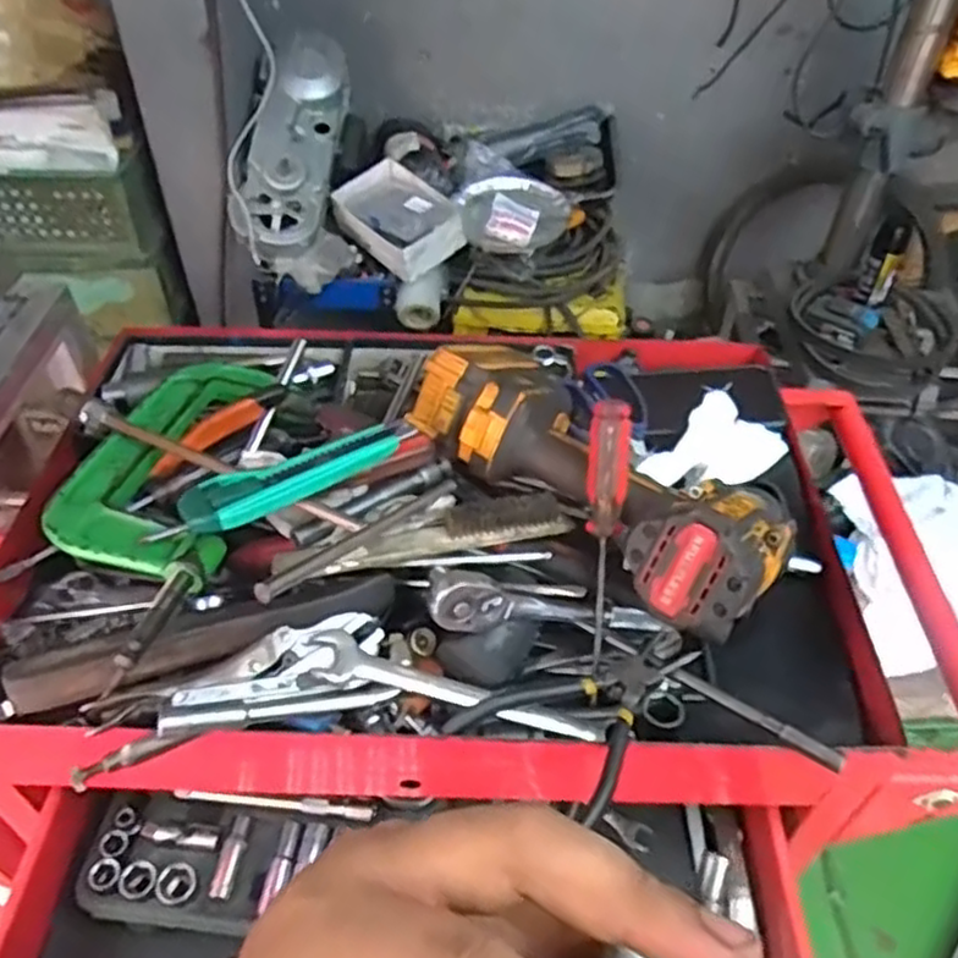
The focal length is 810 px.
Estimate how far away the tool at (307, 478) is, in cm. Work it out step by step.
Opposite edges: (177, 510), (410, 435)
Physical size across the line of sight ≈ 15.5 cm
Size in pixels = √((410 − 177)² + (510 − 435)²) = 245 px
Depth = focal length × physical size / size in pixels = 810 × 15.5 / 245 = 51.2 cm
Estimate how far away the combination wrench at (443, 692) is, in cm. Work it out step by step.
Opposite edges: (314, 636), (602, 742)
Physical size across the line of sight ≈ 19.2 cm
Size in pixels = √((602 − 314)² + (742 − 636)²) = 307 px
Depth = focal length × physical size / size in pixels = 810 × 19.2 / 307 = 50.7 cm
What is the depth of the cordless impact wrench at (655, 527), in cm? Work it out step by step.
Opposite edges: (421, 381), (778, 579)
Physical size across the line of sight ≈ 27.8 cm
Size in pixels = √((778 − 421)² + (579 − 381)²) = 408 px
Depth = focal length × physical size / size in pixels = 810 × 27.8 / 408 = 55.2 cm
